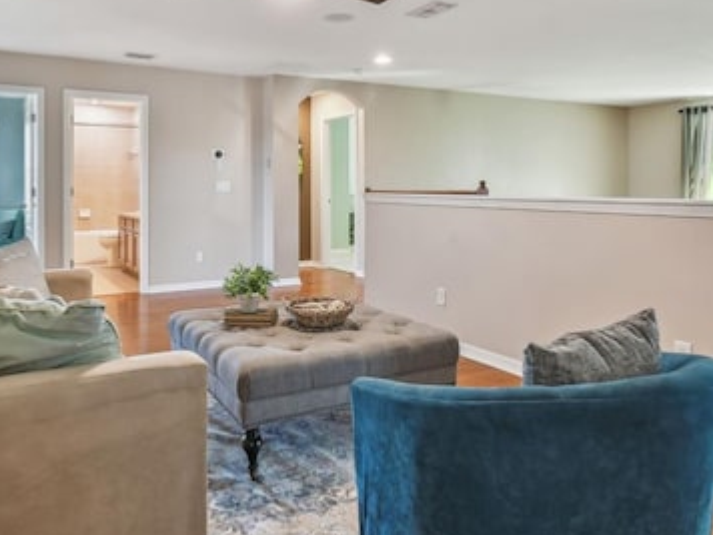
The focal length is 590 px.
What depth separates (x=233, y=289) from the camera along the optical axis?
2.95 meters

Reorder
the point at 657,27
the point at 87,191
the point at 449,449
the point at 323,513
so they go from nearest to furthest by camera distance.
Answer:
the point at 449,449
the point at 323,513
the point at 657,27
the point at 87,191

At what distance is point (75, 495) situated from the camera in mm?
1374

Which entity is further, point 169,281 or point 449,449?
point 169,281

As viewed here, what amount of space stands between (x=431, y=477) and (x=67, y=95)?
5628mm

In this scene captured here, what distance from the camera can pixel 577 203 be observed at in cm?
353

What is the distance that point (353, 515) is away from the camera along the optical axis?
2.24 metres

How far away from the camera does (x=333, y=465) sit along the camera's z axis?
2593 millimetres

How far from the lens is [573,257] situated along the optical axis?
141 inches

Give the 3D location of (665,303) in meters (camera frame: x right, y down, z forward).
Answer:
(1.55, 0.16, 3.20)

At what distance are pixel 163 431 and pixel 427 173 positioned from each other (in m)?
6.85

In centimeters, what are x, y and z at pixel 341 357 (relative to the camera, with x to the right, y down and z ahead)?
(-7, 37, 253)

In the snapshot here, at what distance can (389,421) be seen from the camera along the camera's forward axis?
142 cm

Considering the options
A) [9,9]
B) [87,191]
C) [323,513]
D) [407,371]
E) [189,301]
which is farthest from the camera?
[87,191]

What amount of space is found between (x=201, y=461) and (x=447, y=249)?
306 cm

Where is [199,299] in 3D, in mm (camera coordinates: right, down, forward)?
(-1620, 314, 5920)

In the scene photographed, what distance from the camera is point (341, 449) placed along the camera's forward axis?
2.74 metres

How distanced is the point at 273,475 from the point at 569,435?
60.1 inches

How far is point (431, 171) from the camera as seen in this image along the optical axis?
8.01m

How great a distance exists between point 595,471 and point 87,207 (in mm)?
9003

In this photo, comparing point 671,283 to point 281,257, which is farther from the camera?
point 281,257

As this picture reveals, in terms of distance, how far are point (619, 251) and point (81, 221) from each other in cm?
789

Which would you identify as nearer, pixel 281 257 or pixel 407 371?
pixel 407 371
